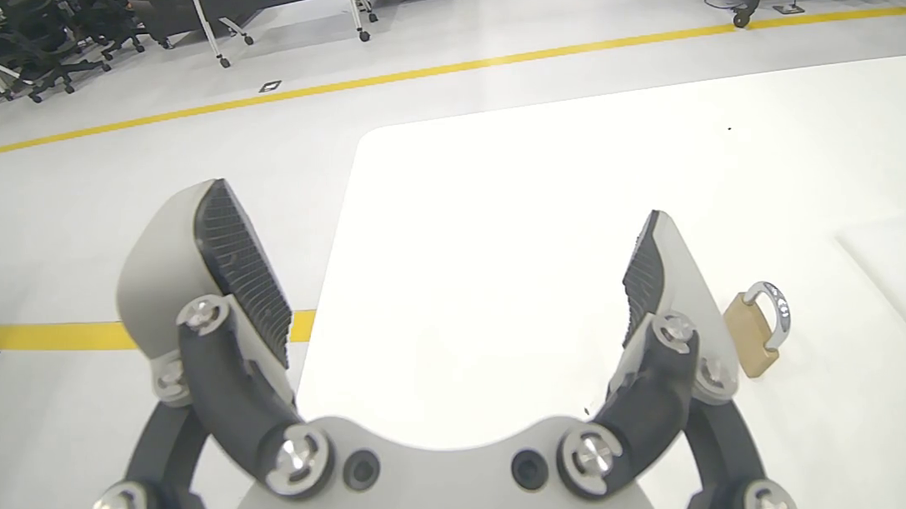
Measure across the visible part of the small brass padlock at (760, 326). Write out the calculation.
Actual span ≈ 4.7 cm
Endpoints: (747, 290), (774, 362)
Span in the image = √((774 - 747)² + (362 - 290)²) = 77 px
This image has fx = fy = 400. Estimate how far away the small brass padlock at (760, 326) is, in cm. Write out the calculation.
Depth = focal length × actual span / span in the image = 400 × 4.7 / 77 = 24.4 cm
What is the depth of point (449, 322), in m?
0.312
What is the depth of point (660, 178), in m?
0.376
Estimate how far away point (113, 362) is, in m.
1.209
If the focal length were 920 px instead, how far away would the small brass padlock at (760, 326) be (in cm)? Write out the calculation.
Depth = focal length × actual span / span in the image = 920 × 4.7 / 77 = 56.2 cm
